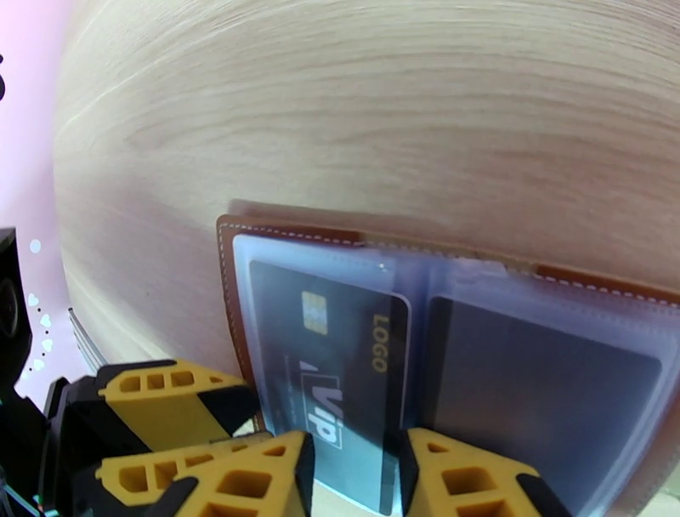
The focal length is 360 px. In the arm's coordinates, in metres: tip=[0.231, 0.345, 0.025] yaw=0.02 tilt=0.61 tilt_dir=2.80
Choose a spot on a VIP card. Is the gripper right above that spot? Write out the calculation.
VIP card: at (340, 366)
Going straight down, the gripper lands at: (372, 430)
Gap right in the image ≈ -0.011 m
Gap up in the image ≈ 0.019 m
Image right, in the arm's axes = (cos(yaw), sin(yaw)) = (cos(0.02), sin(0.02)) = (1.000, 0.020)
Image up, in the arm's axes = (-sin(yaw), cos(yaw)) = (-0.020, 1.000)
Move = gap right · image right + gap up · image up = -0.011 · (1.000, 0.020) + 0.019 · (-0.020, 1.000) = (-0.011, 0.019) m
Target = tip + move = (0.231, 0.345) + (-0.011, 0.019) = (0.220, 0.364) m
Length of the move = √((-0.011)² + 0.019²) = 0.022 m
Lined up (within 0.02 m)? 0.022 ≥ 0.02, so no
